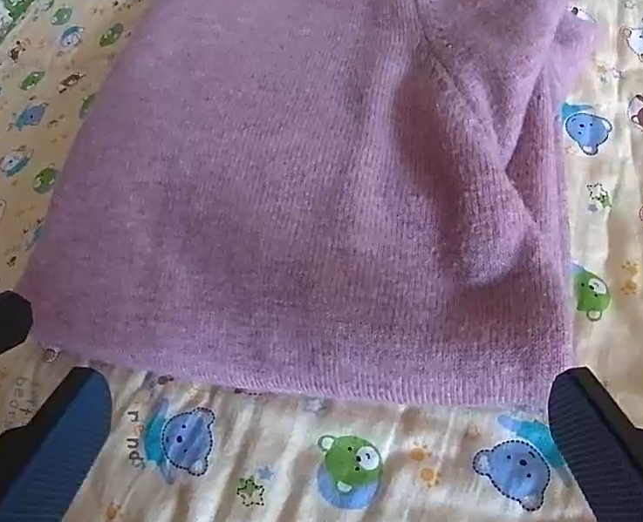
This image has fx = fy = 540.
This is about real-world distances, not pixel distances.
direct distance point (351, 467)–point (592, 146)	18.5 cm
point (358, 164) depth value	17.9 cm
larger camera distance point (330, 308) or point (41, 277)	point (41, 277)
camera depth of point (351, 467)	17.7 cm
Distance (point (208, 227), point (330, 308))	5.3 cm
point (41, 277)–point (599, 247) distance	23.5 cm
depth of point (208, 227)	18.1 cm
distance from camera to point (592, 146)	23.4 cm
